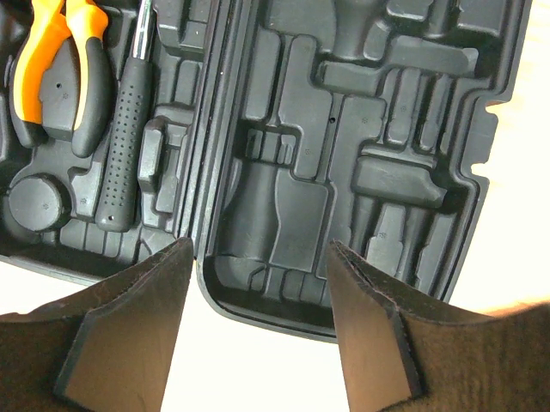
[request] What distance is the hammer seen at (120,145) from the camera at?
[reply] around 0.199 meters
[request] farther from camera: the orange pliers seen at (49,58) than the spot at pixel (155,360)? (Y/N)
[reply] Y
[request] Range to the spot at pixel (117,348)?
[reply] around 0.078 meters
[request] How far is the spot at pixel (271,124) from me, looking through this camera?
[reply] around 0.195 meters
[request] So how far away from us is the spot at pixel (423,38) in this picture?
[reply] around 0.190 meters
